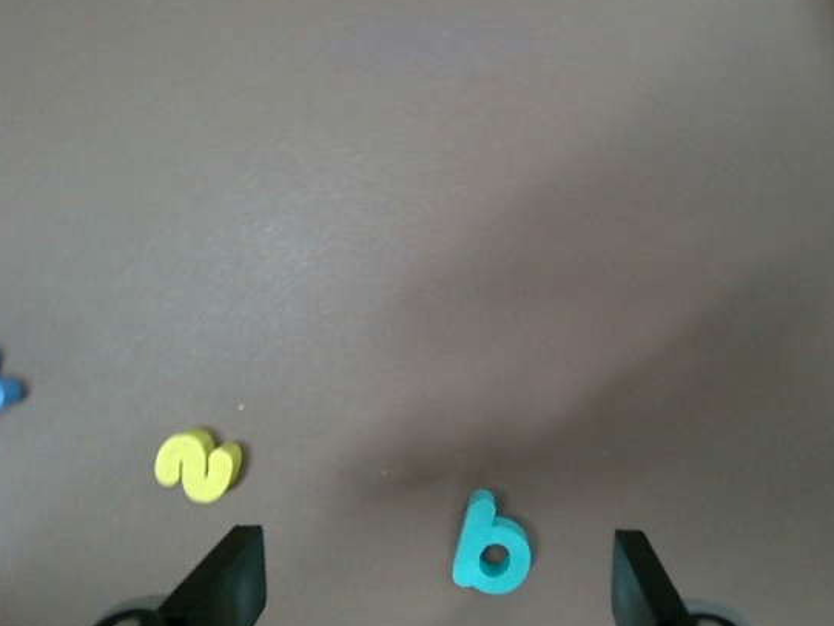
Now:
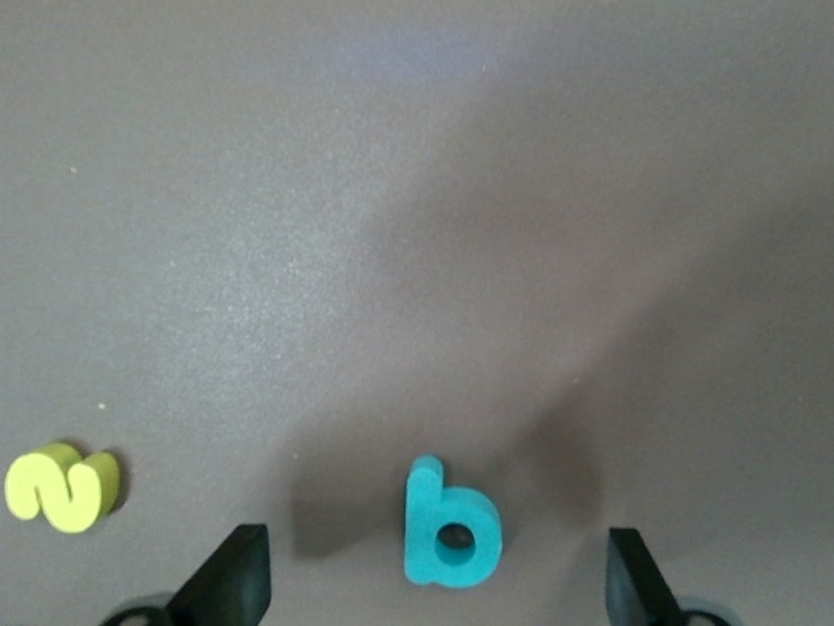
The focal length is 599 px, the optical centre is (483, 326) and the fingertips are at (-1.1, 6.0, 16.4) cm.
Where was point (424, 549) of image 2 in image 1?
[471, 560]
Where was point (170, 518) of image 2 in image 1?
[276, 502]
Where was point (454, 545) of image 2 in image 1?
[490, 560]
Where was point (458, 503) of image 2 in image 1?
[503, 530]
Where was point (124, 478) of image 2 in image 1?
[244, 465]
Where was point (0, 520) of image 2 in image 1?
[147, 483]
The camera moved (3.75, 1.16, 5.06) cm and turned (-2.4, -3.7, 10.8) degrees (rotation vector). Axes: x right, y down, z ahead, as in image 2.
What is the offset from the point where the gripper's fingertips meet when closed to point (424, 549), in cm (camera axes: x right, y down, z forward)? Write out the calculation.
In image 1: (471, 560)
Lens distortion: small
Corrected for the turn = (471, 560) rotated by (2.4, 3.7, -10.8) degrees = (551, 527)
Parallax in x = 551 - 424 = 127 px
Pixels from centre = 551 - 483 = 68 px
Depth = (focal length × move right - pixels from centre × move ahead) / parallax = (599 × 3.75 - 68 × 5.06) / 127 = (2246.25 - 344.08) / 127 = 1902.17 / 127 = 15.0 cm
Right of the camera = (x - centre x) × depth / focal length = (424 - 483) × 15.0 / 599 = -1.5 cm
Down from the camera = (y - centre y) × depth / focal length = (549 - 326) × 15.0 / 599 = 5.6 cm
Offset = (right, down, depth) - fingertips = (-1.5, 5.6, 15.0) - (-1.1, 6.0, 16.4) = (-0.4, -0.4, -1.4) cm
If I closed now, would that point be between the fingertips? yes
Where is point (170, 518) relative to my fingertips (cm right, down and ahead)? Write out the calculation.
In image 1: (276, 502)
Lens distortion: small
Corrected for the turn = (276, 502) rotated by (2.4, 3.7, -10.8) degrees = (353, 503)
Parallax in x = 353 - 170 = 183 px
Pixels from centre = 353 - 483 = -130 px
Depth = (focal length × move right - pixels from centre × move ahead) / parallax = (599 × 3.75 - (-130) × 5.06) / 183 = (2246.25 - (-657.8)) / 183 = 2904.05 / 183 = 15.9 cm
Right of the camera = (x - centre x) × depth / focal length = (170 - 483) × 15.9 / 599 = -8.3 cm
Down from the camera = (y - centre y) × depth / focal length = (518 - 326) × 15.9 / 599 = 5.1 cm
Offset = (right, down, depth) - fingertips = (-8.3, 5.1, 15.9) - (-1.1, 6.0, 16.4) = (-7.2, -0.9, -0.5) cm
If I closed now, would that point be between the fingertips? no
